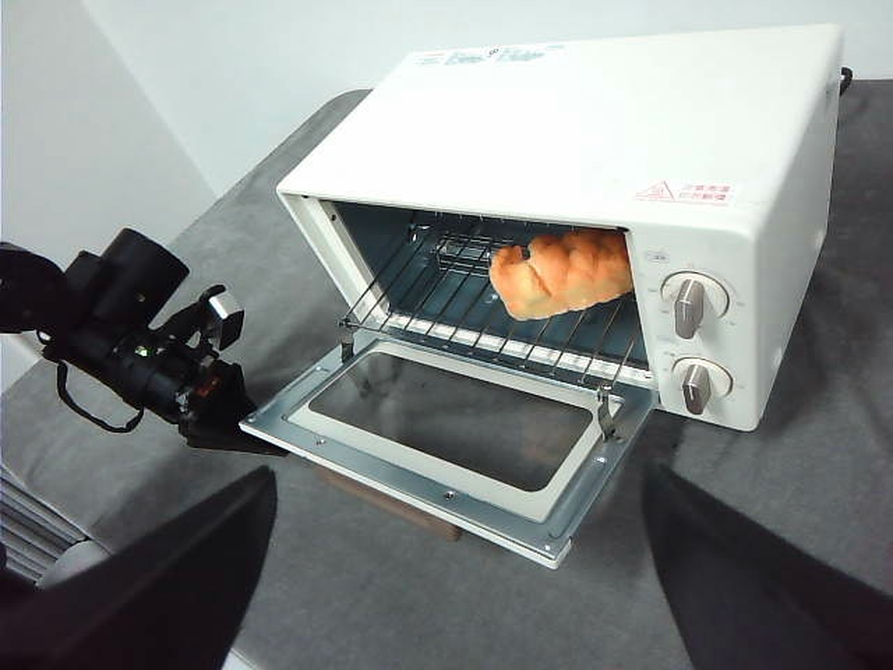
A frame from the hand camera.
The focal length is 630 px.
Q: How much left-right adjustment before the fingers are lined up with the bread?
[A] 81 millimetres right [B] 81 millimetres left
A: A
Q: Is the gripper going to be short of the bread even after moving 200 millimetres in the direction it points?
[A] No [B] Yes
A: B
